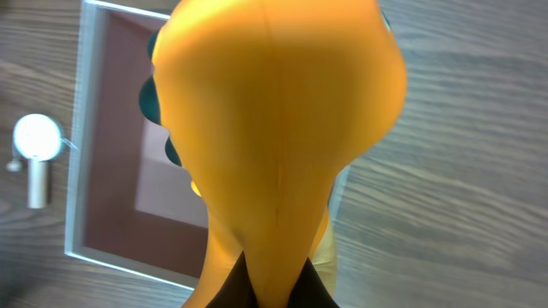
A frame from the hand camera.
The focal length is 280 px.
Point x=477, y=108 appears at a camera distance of 255 mm.
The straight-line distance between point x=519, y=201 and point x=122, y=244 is 370 mm.
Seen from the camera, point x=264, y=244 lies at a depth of 70 mm.
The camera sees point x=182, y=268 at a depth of 244 mm.
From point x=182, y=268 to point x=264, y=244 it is 207 mm.
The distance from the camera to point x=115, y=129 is 232 mm.
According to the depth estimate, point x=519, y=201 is 266 mm from the camera.
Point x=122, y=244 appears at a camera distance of 242 mm.
